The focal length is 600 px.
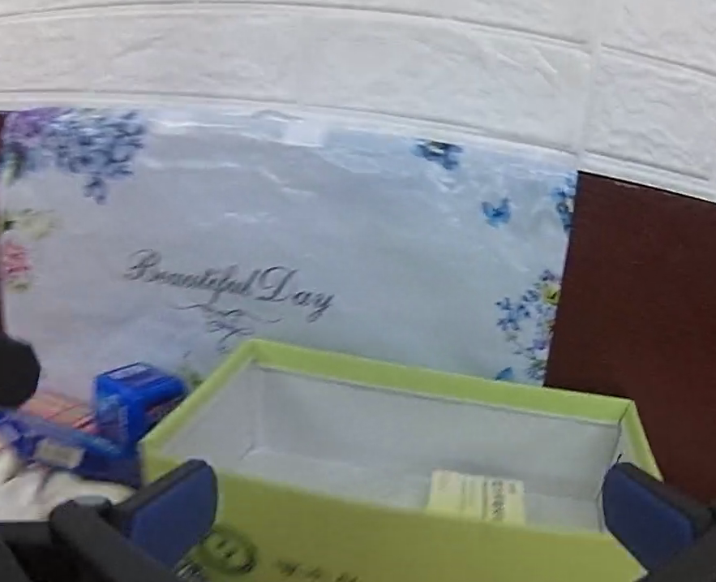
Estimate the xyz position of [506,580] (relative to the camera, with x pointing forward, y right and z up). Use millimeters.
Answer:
(257, 69, -138)

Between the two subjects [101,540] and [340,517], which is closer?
[101,540]

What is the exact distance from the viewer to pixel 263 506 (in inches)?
10.80

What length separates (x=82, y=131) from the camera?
0.45 metres

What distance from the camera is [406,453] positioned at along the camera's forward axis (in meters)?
0.42

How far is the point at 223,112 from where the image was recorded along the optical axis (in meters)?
0.43

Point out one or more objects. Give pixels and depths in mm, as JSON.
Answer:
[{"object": "brown board", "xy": [692, 329], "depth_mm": 363}]

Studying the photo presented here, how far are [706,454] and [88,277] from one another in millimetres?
505

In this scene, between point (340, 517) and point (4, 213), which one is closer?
point (340, 517)

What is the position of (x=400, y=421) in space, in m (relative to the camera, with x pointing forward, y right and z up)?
(0.415, 0.029, -0.091)

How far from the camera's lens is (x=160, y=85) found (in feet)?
1.46

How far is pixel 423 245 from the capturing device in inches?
15.62

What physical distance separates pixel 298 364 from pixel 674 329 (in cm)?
26.3

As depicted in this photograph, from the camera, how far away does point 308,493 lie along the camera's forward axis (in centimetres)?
26.7

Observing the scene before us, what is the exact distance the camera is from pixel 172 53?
43.6cm

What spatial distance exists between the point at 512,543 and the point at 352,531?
7.5cm

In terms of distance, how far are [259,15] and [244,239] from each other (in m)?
0.17

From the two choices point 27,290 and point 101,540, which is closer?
point 101,540
